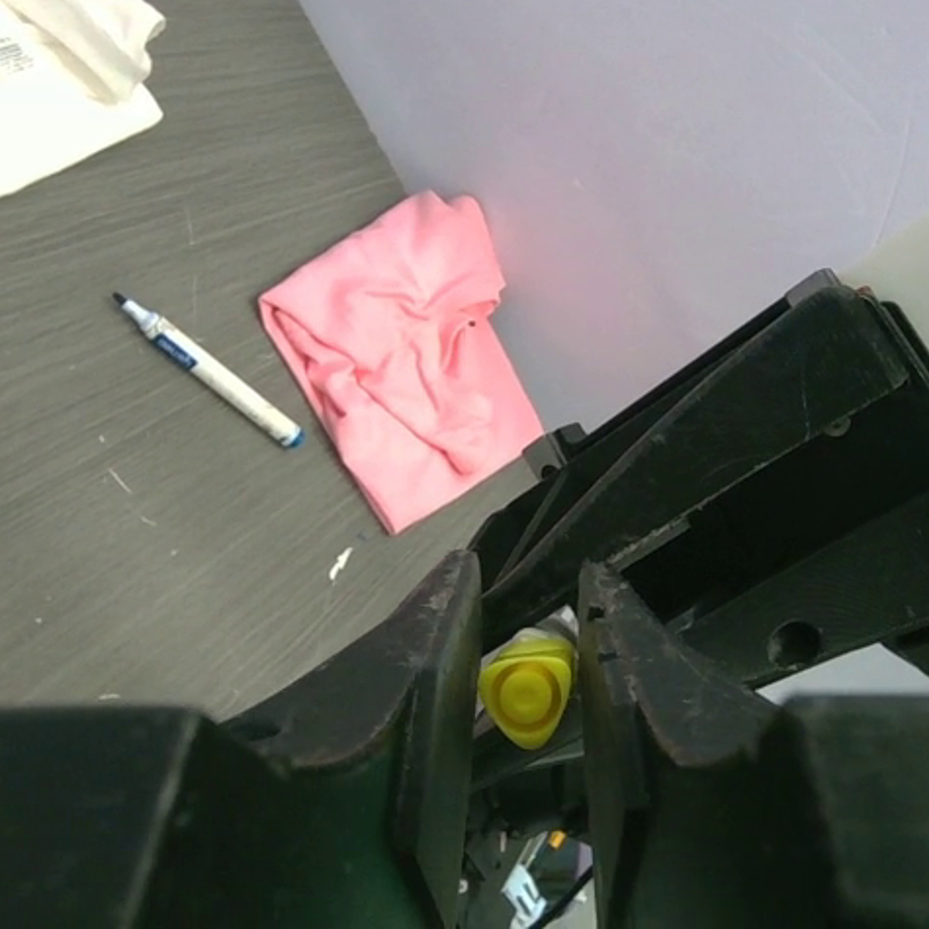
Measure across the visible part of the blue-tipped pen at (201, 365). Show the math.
Actual size ≈ 13.7 cm
Edge pixels: (114, 295), (298, 444)
Apparent size = √((298 − 114)² + (444 − 295)²) = 237 px
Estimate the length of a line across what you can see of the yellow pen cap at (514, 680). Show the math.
Actual size ≈ 1.4 cm
Edge pixels: (480, 669), (569, 698)
Apparent size = √((569 − 480)² + (698 − 669)²) = 94 px
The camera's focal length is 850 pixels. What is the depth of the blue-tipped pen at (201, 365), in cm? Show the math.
Distance = focal length × actual size / apparent size = 850 × 13.7 / 237 = 49.1 cm
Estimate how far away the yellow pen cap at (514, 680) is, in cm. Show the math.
Distance = focal length × actual size / apparent size = 850 × 1.4 / 94 = 12.7 cm
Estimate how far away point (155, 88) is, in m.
0.555
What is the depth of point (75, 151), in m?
0.486
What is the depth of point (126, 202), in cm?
51.3
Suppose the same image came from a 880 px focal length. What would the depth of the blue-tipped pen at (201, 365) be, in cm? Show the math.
Distance = focal length × actual size / apparent size = 880 × 13.7 / 237 = 50.9 cm
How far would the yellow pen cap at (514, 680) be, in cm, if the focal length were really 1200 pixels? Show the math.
Distance = focal length × actual size / apparent size = 1200 × 1.4 / 94 = 17.9 cm
